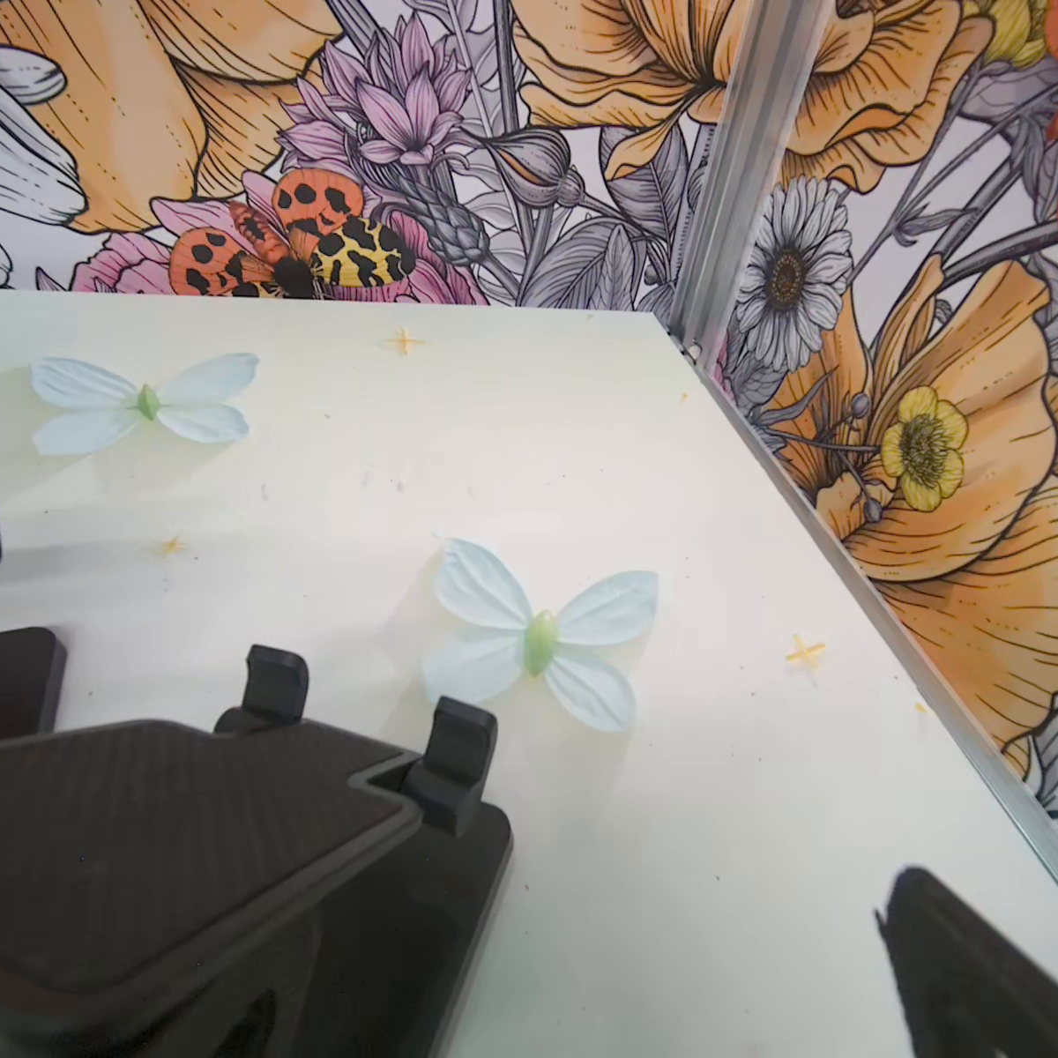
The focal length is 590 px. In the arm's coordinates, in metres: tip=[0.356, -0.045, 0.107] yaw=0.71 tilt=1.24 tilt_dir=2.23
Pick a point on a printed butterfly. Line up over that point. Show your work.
Printed butterfly: at (541, 636)
Going straight down, the gripper lands at: (540, 1014)
Gap right in the image ≈ -0.009 m
Gap up in the image ≈ 0.126 m
Image right, in the arm's axes = (cos(yaw), sin(yaw)) = (cos(0.71), sin(0.71)) = (0.758, 0.652)
Image up, in the arm's axes = (-sin(yaw), cos(yaw)) = (-0.652, 0.758)
Move = gap right × image right + gap up × image up = -0.009 × (0.758, 0.652) + 0.126 × (-0.652, 0.758) = (-0.089, 0.090) m
New position = tip + move = (0.356, -0.045) + (-0.089, 0.090) = (0.267, 0.045) m
Distance to move = √((-0.089)² + 0.090²) = 0.127 m
Lined up to begin with (within 0.02 m)? 0.127 ≥ 0.02, so no
